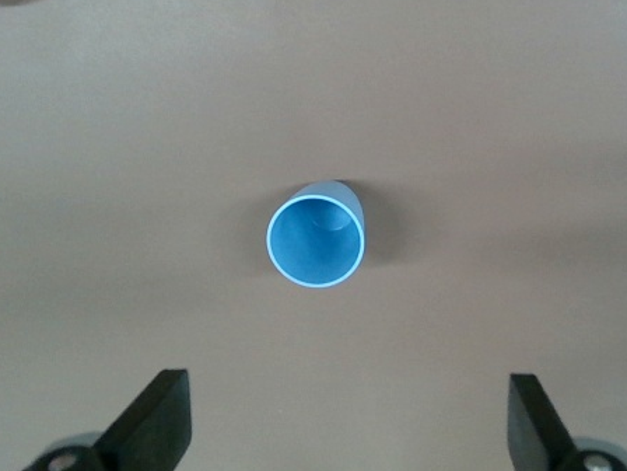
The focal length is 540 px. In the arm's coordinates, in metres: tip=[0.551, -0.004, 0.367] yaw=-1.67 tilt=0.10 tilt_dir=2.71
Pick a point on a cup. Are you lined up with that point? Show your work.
Cup: pixel (316, 231)
Going straight down, the gripper lands at: (387, 169)
Gap right in the image ≈ -0.068 m
Gap up in the image ≈ -0.057 m
Image right, in the arm's axes = (cos(yaw), sin(yaw)) = (cos(-1.67), sin(-1.67)) = (-0.099, -0.995)
Image up, in the arm's axes = (-sin(yaw), cos(yaw)) = (0.995, -0.099)
Move = gap right × image right + gap up × image up = -0.068 × (-0.099, -0.995) + (-0.057) × (0.995, -0.099) = (-0.050, 0.073) m
New position = tip + move = (0.551, -0.004) + (-0.050, 0.073) = (0.501, 0.069) m
Distance to move = √((-0.050)² + 0.073²) = 0.088 m
Lined up (within 0.02 m)? 0.088 ≥ 0.02, so no
